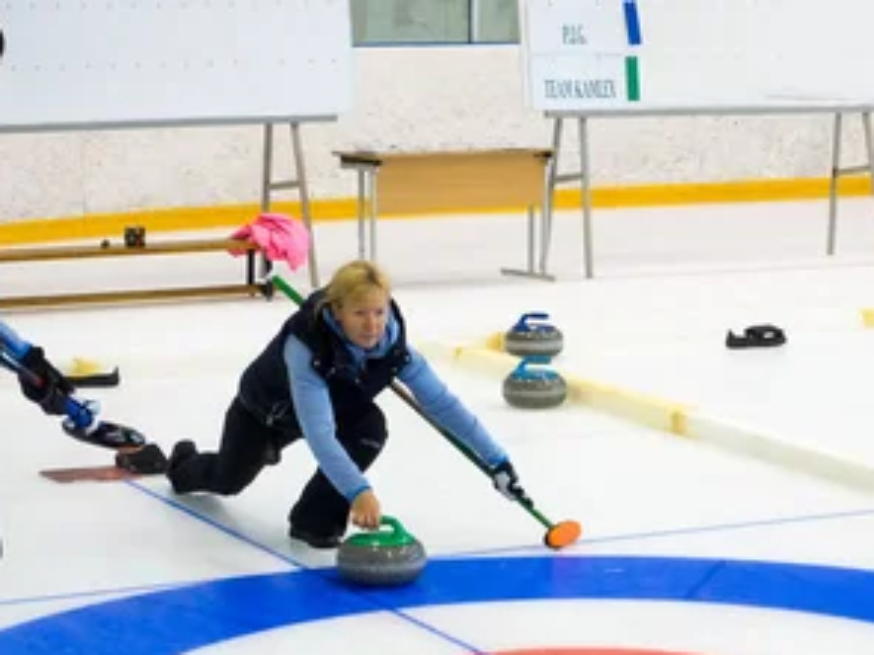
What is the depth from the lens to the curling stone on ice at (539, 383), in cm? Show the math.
Opposite edges: (501, 386), (568, 386)
True size across the line of sight ≈ 23.4 cm
Size in the image = 568 - 501 = 67 px
Focal length ≈ 2410 px
Distance = focal length · true size / size in the image = 2410 · 23.4 / 67 = 841.7 cm
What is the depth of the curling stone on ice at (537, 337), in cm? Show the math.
Opposite edges: (503, 335), (564, 335)
True size across the line of sight ≈ 23.6 cm
Size in the image = 564 - 503 = 61 px
Distance = focal length · true size / size in the image = 2410 · 23.6 / 61 = 932.4 cm
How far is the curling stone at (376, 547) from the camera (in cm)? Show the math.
Opposite edges: (335, 553), (427, 553)
True size across the line of sight ≈ 22.2 cm
Size in the image = 427 - 335 = 92 px
Distance = focal length · true size / size in the image = 2410 · 22.2 / 92 = 581.5 cm
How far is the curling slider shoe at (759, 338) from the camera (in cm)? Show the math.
Opposite edges: (724, 338), (786, 334)
True size across the line of sight ≈ 25.5 cm
Size in the image = √((786 - 724)² + (338 - 334)²) = 62 px
Distance = focal length · true size / size in the image = 2410 · 25.5 / 62 = 991.2 cm
